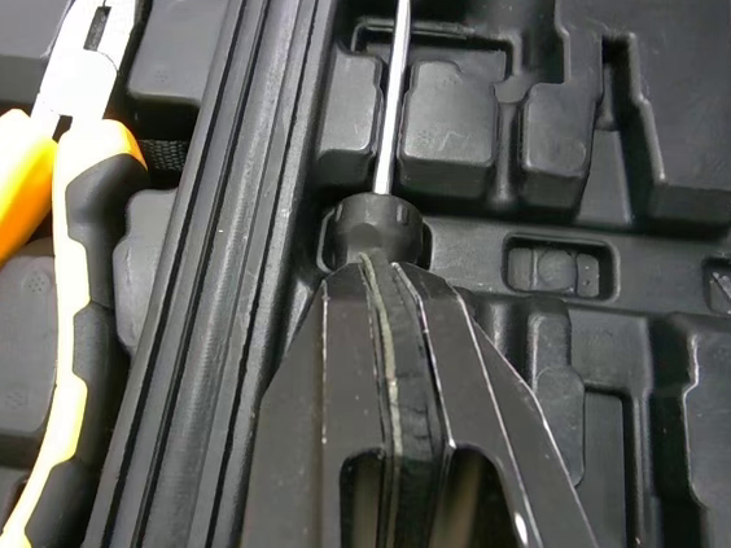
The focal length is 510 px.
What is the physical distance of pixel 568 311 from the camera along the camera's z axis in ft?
0.353

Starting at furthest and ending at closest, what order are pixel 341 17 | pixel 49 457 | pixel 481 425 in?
pixel 341 17, pixel 49 457, pixel 481 425

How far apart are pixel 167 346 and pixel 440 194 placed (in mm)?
67

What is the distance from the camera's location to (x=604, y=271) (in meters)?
0.120

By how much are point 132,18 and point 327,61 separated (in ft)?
0.165

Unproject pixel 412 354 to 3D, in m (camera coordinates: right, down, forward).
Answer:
(0.006, 0.010, 0.066)

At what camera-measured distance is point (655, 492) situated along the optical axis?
0.100 m

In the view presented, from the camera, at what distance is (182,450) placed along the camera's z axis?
0.301 feet

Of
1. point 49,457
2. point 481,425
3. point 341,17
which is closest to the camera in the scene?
point 481,425

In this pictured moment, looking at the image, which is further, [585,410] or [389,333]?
[585,410]

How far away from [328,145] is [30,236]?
0.073 meters

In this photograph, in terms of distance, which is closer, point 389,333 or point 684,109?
point 389,333

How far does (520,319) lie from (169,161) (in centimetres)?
8.9

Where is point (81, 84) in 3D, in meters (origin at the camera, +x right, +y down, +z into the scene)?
(-0.067, -0.044, 0.115)

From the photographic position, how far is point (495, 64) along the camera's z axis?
136 millimetres

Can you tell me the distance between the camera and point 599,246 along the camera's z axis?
120 mm

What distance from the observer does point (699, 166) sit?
0.111 metres

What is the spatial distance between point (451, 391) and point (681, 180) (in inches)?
3.30

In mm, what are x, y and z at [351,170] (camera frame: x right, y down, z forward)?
(-3, -24, 116)

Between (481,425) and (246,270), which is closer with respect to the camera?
(481,425)

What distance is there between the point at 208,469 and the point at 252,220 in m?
0.048

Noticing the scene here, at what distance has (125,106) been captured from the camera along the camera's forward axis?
117mm

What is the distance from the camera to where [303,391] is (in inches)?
2.45
